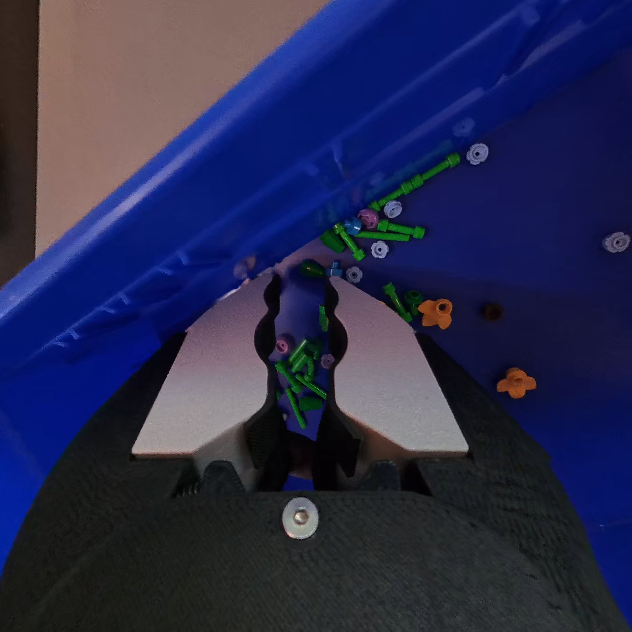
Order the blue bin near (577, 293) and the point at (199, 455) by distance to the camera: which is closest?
the point at (199, 455)
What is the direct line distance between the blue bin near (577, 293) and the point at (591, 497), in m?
0.096 m
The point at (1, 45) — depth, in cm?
15.2 cm
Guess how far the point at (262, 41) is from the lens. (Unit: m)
0.131 m
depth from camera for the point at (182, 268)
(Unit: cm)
8.7 cm
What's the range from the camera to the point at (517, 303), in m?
0.137 m
